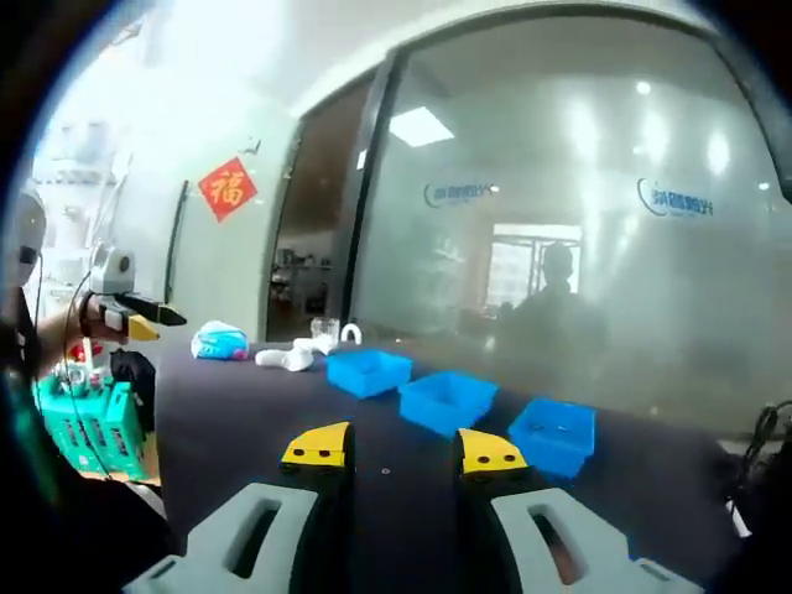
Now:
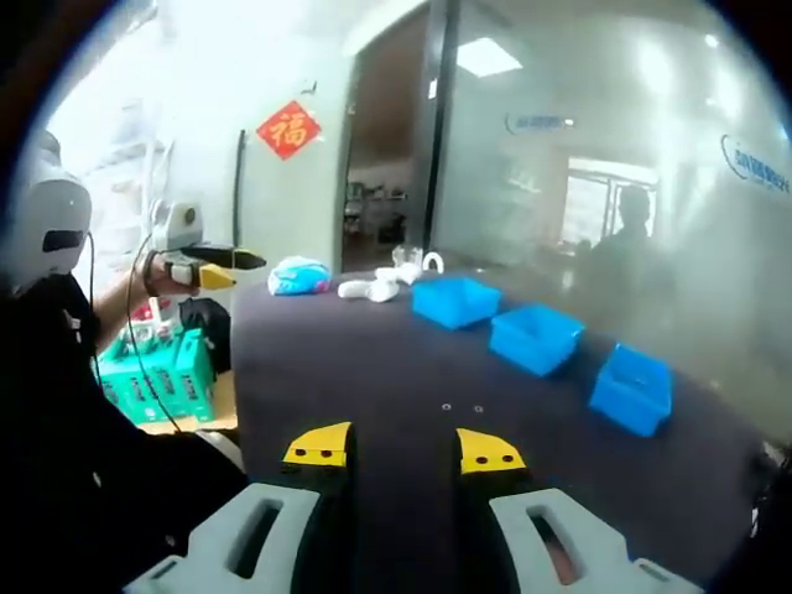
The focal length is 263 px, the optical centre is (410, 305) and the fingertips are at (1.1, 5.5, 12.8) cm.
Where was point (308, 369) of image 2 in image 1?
[224, 433]
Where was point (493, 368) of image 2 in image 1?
[401, 433]
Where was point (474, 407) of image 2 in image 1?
[382, 470]
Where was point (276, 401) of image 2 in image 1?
[197, 462]
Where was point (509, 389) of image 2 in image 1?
[418, 452]
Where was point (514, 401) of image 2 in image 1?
[422, 463]
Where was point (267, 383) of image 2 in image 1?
[186, 442]
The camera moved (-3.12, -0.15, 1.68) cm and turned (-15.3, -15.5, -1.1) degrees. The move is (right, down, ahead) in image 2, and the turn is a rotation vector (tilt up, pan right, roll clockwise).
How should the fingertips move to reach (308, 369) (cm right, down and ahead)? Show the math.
Same point in image 1: (224, 433)
Lens distortion: too large to triangulate
Estimated depth ≈ 31.7 cm
Right of the camera ≈ -13.2 cm
Down from the camera ≈ 8.3 cm
From the fingertips = (right, down, depth) - fingertips = (-13.2, 8.3, 31.7) - (1.1, 5.5, 12.8) = (-14.3, 2.8, 18.9) cm
Between the fingers? no
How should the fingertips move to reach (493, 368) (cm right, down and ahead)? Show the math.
Same point in image 1: (401, 433)
Lens distortion: too large to triangulate
Estimated depth ≈ 36.3 cm
Right of the camera ≈ 12.1 cm
Down from the camera ≈ 9.2 cm
From the fingertips = (right, down, depth) - fingertips = (12.1, 9.2, 36.3) - (1.1, 5.5, 12.8) = (11.0, 3.7, 23.5) cm
Between the fingers? no
